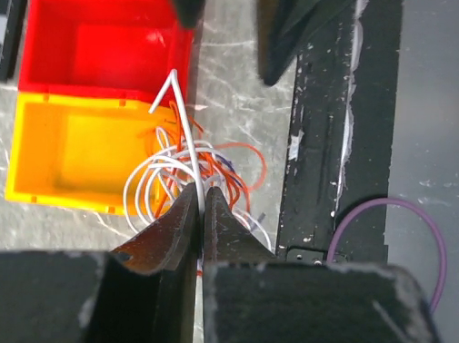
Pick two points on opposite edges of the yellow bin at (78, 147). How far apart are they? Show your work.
True size: about 11.7 cm
Edges: (83, 208), (97, 99)
Size in pixels = sqrt((97 - 83)^2 + (208 - 99)^2) = 110 px
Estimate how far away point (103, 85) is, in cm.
46.2
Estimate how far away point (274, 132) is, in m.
0.435
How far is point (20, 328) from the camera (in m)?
0.030
